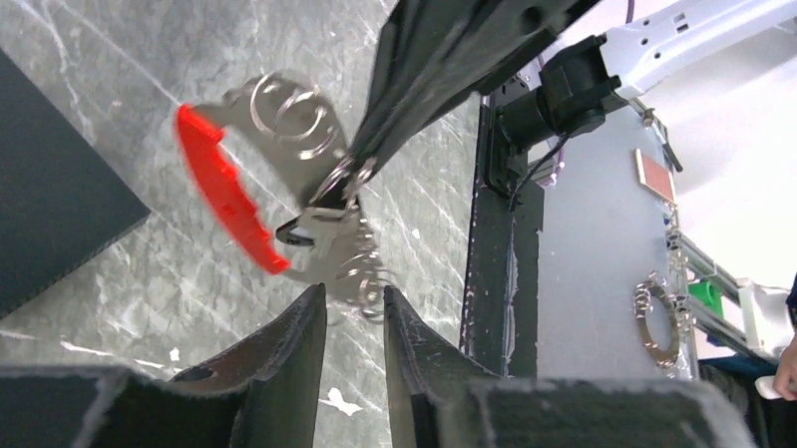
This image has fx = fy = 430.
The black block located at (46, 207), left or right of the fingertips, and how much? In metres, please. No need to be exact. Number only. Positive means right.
-0.18

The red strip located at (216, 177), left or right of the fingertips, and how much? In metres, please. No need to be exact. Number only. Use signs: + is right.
-0.07

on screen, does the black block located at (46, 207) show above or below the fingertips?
above

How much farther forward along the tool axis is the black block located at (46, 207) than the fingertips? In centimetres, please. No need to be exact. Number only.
8

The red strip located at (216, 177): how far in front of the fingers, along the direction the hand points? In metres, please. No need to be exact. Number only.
0.07

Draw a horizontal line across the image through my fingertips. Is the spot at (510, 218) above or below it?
above

